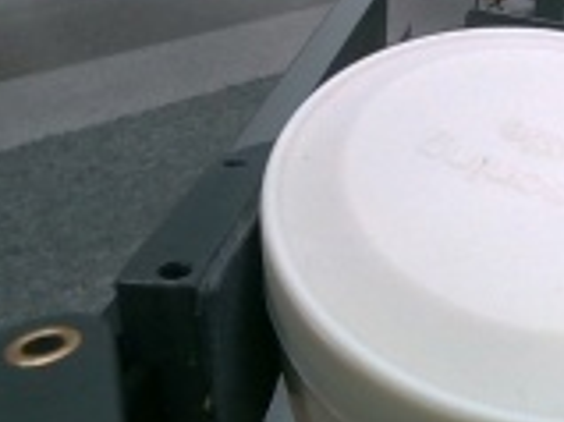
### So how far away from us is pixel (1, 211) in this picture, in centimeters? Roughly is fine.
The distance from the camera to pixel (1, 211) is 155 centimeters.

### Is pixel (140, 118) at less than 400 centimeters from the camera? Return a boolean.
True

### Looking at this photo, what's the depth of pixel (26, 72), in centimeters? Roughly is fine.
The range from the camera to pixel (26, 72) is 184 centimeters.

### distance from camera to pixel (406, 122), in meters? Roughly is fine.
The camera is separated from pixel (406, 122) by 0.08 meters.

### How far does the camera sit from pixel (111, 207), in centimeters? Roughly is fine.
The z-distance from the camera to pixel (111, 207) is 153 centimeters.

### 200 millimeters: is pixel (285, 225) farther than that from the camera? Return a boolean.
False

